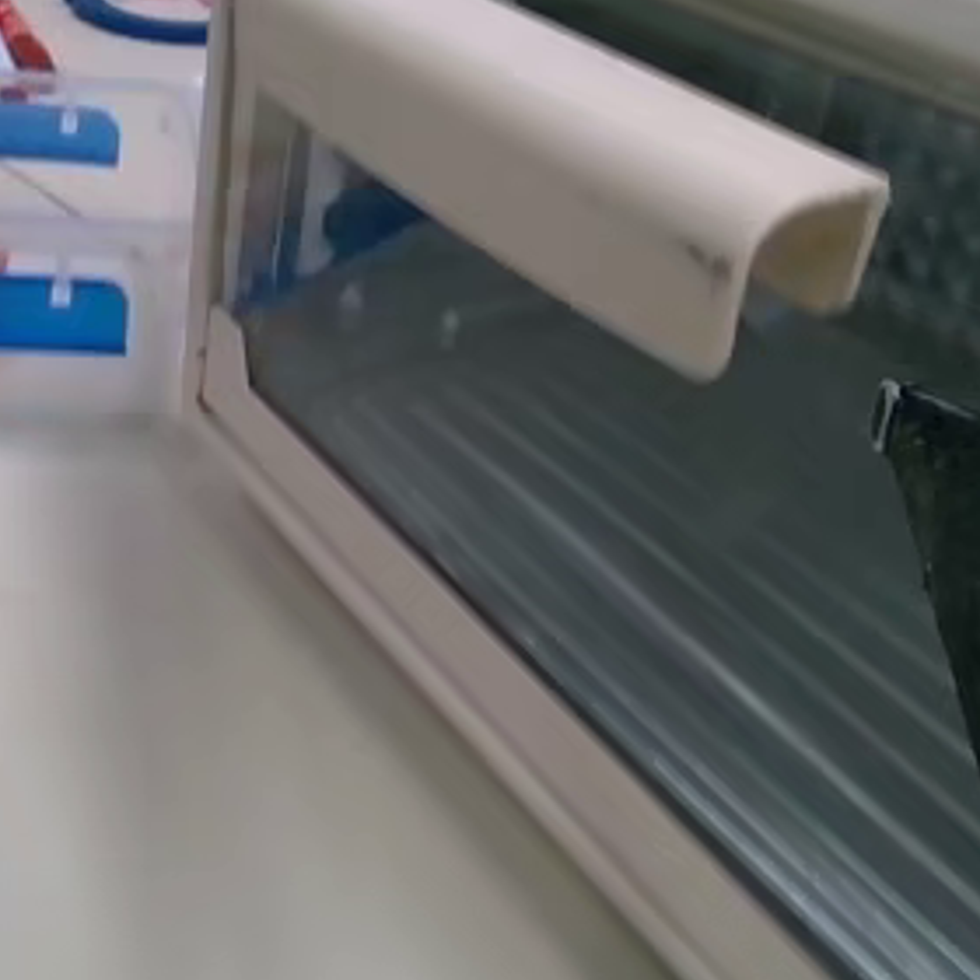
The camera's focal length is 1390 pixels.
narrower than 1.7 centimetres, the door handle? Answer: No
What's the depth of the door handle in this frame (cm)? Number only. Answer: 18.5
